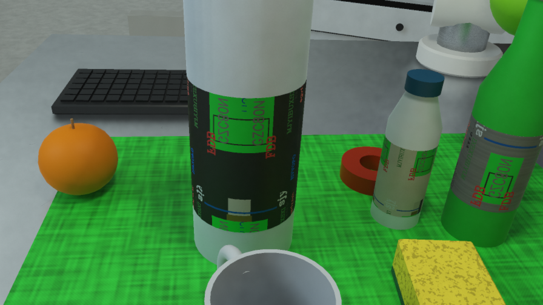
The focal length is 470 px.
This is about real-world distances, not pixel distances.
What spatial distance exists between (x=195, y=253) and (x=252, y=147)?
127 millimetres

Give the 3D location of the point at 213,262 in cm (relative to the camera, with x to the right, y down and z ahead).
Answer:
(-4.8, 9.2, 39.6)

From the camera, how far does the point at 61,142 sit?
0.432 metres

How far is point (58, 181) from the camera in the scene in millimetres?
434

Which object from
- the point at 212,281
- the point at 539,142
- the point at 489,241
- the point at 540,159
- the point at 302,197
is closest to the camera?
the point at 212,281

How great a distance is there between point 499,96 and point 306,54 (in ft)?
0.527

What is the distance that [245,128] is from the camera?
1.061ft

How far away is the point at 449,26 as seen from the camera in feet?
2.635

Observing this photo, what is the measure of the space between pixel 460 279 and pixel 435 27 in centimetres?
151.7

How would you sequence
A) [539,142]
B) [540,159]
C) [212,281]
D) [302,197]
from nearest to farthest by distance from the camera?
[212,281]
[539,142]
[302,197]
[540,159]

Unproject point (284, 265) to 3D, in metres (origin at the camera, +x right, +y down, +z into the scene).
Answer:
(0.008, 0.069, 0.290)

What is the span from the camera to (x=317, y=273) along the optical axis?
278mm

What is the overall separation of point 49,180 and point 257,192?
0.212 metres

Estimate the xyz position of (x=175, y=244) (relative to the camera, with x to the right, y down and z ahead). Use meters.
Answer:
(-0.084, 0.080, 0.414)

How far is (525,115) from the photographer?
1.188ft

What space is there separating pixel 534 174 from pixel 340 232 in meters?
0.263

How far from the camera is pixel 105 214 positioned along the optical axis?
444 millimetres

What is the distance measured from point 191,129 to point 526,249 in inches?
12.57

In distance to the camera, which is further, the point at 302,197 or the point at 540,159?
the point at 540,159

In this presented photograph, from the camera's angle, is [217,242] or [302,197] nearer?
[217,242]

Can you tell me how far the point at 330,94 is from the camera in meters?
0.713

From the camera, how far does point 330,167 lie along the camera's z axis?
533mm
